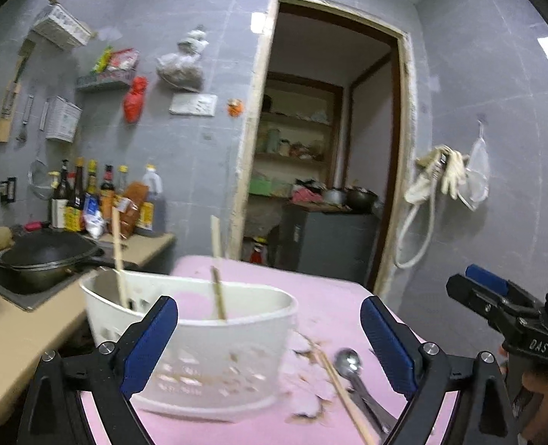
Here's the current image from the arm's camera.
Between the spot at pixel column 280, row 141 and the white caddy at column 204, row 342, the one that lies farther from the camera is the spot at pixel column 280, row 141.
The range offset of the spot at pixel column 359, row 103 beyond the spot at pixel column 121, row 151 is 97.9 centimeters.
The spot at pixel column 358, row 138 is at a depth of 174.6 centimeters.
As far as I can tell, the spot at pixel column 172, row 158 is 79.0 centimeters from the camera.
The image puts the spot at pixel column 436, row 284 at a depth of 78.4 centimeters.
